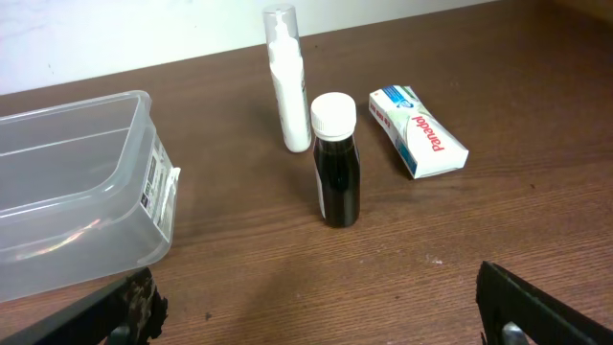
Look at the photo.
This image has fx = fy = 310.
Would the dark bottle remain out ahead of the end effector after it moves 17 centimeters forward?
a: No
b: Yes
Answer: a
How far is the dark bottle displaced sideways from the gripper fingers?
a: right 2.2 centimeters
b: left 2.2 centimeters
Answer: a
